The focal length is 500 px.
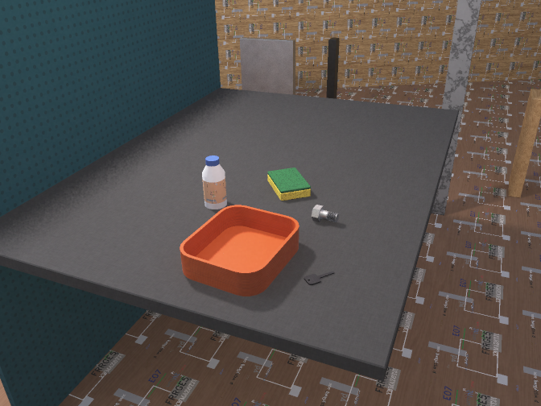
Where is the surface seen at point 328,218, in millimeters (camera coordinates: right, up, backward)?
(121, -33, -1068)

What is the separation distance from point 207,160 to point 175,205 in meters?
0.14

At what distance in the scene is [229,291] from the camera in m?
0.88

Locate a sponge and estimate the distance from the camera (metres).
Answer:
(288, 184), 1.183 metres

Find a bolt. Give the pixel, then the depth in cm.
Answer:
(323, 214), 106.8 cm

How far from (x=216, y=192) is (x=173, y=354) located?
2.360 ft

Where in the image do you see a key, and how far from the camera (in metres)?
(315, 279), 0.904 metres

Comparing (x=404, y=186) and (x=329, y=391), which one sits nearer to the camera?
(x=404, y=186)

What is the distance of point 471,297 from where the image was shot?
5.959 feet

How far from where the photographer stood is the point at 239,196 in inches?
46.77

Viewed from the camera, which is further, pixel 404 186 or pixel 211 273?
pixel 404 186

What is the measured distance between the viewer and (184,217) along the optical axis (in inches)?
43.59

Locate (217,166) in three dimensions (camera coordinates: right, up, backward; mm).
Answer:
(-117, 81, -1104)

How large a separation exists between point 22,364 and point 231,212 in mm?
717

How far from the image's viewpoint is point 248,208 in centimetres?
103.8

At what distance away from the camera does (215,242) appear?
1.01 m

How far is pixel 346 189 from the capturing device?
1.21 m

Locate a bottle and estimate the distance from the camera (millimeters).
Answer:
[214, 184], 1106 millimeters

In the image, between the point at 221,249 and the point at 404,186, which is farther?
the point at 404,186

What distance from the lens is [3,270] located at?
1.16 metres

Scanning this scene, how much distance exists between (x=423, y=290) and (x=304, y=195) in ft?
2.94
